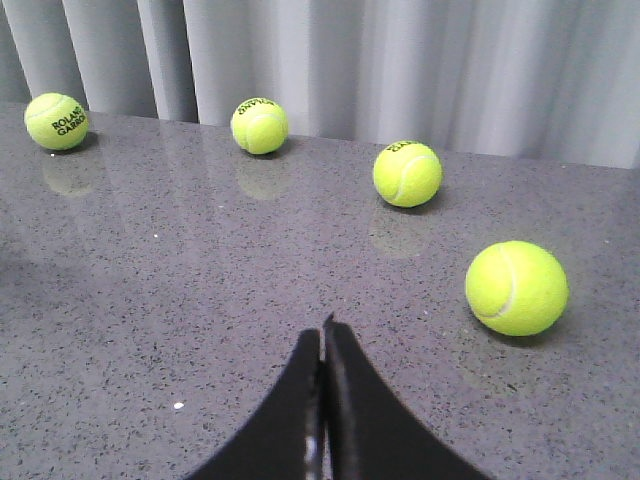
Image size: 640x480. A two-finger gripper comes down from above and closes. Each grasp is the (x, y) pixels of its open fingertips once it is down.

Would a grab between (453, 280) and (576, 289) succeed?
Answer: Yes

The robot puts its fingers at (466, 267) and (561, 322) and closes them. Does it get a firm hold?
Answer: Yes

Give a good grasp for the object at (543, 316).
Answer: [[458, 263], [578, 324]]

